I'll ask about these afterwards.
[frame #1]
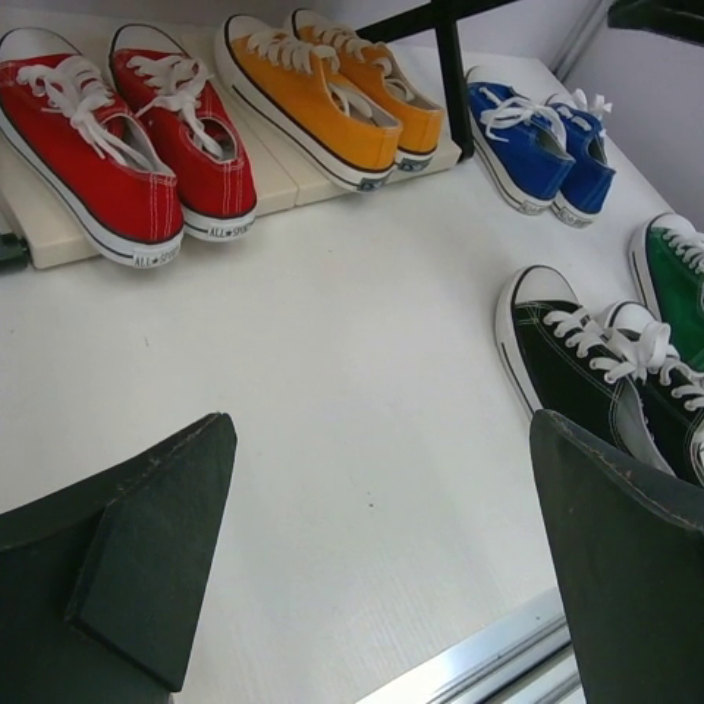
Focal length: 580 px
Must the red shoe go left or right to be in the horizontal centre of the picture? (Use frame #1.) right
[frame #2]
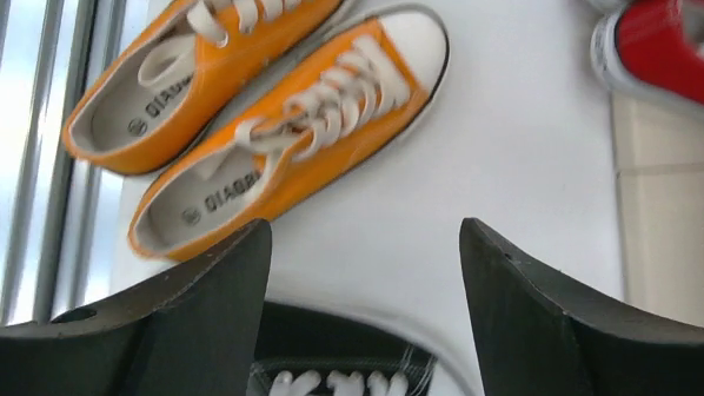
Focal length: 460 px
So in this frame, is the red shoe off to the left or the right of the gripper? right
